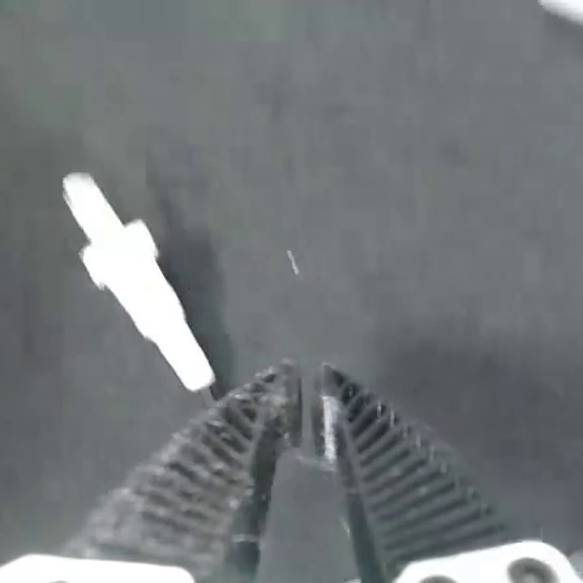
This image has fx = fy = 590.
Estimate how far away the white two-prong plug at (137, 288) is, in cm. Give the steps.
Physical size ≈ 6.2 cm
Endpoints: (79, 172), (187, 388)
Size in the image = √((187 - 79)² + (388 - 172)²) = 241 px
Depth = focal length × physical size / size in the image = 590 × 6.2 / 241 = 15.2 cm
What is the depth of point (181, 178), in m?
0.15
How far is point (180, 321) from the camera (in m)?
0.15
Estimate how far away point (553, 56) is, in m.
0.15
